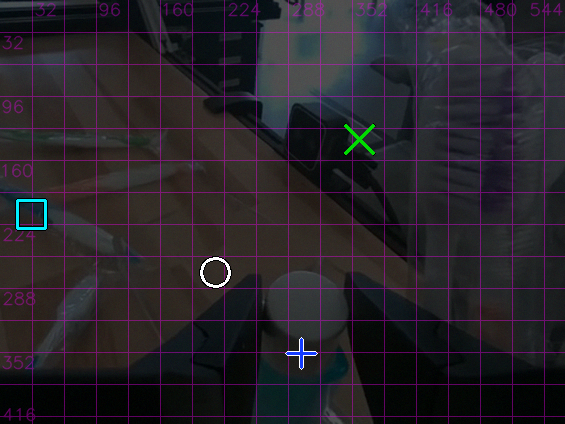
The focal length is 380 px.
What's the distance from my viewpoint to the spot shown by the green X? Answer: 215.4 cm
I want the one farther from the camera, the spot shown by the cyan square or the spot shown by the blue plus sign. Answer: the spot shown by the cyan square
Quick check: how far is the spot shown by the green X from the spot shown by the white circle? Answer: 202.2 cm
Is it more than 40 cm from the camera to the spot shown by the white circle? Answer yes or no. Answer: no
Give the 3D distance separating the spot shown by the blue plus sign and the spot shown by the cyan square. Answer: 24.4 cm
